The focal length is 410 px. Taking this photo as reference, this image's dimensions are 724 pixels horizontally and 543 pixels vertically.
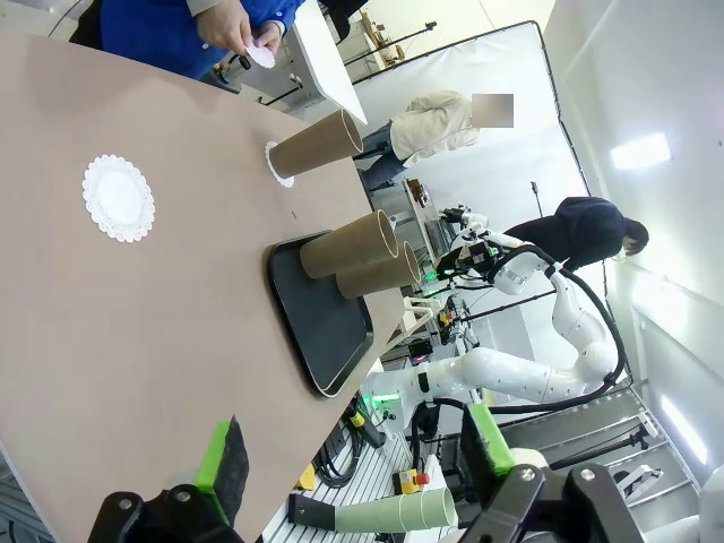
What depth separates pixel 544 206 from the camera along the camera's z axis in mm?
3283

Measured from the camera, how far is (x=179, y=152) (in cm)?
48.0

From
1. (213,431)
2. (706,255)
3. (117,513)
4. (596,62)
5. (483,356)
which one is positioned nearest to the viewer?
(117,513)

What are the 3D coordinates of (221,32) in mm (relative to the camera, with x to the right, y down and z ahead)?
(-217, -382, 539)

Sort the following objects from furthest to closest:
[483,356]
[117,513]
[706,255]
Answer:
[706,255] → [483,356] → [117,513]

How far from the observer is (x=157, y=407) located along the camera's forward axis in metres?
0.341

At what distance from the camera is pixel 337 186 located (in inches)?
41.13

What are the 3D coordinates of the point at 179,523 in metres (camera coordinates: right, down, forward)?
(-0.043, 0.059, 0.079)

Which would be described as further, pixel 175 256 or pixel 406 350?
pixel 406 350

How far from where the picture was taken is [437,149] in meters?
2.748

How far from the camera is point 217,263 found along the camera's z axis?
1.635 feet

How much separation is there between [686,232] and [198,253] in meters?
3.253

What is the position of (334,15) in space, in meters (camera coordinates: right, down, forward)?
(-0.251, -2.577, 3.489)

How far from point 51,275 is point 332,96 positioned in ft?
4.182

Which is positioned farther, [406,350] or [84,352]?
[406,350]

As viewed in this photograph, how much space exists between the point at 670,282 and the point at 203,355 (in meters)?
3.660

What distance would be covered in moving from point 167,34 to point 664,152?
3.021 metres

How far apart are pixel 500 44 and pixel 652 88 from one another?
47.53 inches

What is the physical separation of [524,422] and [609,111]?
10.962 feet

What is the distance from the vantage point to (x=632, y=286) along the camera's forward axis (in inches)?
142.13

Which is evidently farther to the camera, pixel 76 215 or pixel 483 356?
pixel 483 356

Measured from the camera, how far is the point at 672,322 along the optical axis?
2863 millimetres

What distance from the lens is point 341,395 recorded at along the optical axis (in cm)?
69.8
